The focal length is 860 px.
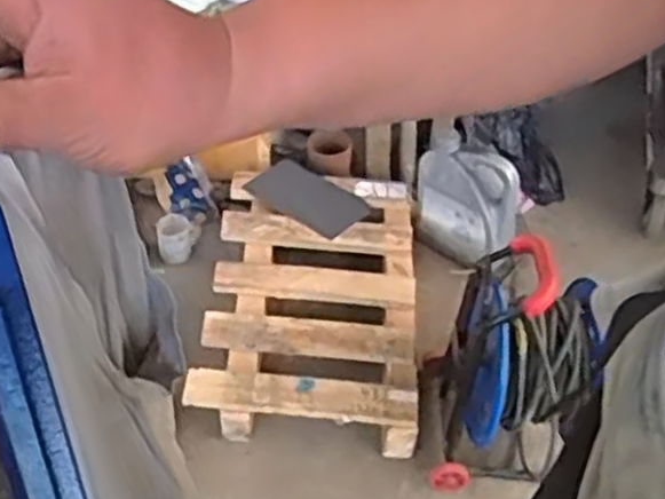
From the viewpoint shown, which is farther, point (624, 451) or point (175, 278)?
point (175, 278)

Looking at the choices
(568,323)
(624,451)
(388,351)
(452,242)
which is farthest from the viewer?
(452,242)

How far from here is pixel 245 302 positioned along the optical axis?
1.95 m

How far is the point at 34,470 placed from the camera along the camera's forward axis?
31.6cm

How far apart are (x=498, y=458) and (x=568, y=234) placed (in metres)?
0.86

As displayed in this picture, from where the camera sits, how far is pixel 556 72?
433 mm

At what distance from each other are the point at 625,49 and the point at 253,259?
5.360ft

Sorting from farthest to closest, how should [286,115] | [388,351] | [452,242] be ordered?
1. [452,242]
2. [388,351]
3. [286,115]

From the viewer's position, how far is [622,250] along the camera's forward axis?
227.6cm

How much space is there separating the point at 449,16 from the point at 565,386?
125.2 centimetres

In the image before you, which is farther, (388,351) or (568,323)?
(388,351)

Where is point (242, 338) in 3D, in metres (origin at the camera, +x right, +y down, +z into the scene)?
(-0.190, 0.187, 1.788)

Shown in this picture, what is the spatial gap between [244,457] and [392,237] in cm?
67.2

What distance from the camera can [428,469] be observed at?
173.0 cm

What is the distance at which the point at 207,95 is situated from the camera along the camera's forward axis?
0.36 m

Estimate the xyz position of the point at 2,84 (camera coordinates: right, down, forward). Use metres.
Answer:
(-0.134, -0.067, 0.347)

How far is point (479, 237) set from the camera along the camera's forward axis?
2.13 meters

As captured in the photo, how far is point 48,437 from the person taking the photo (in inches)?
12.84

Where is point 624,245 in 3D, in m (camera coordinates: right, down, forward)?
(0.740, -0.005, 2.282)

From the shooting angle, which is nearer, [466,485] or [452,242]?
[466,485]

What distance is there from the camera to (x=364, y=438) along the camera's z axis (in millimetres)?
1772

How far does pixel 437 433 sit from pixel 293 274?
502 millimetres

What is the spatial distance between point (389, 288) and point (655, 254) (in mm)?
685
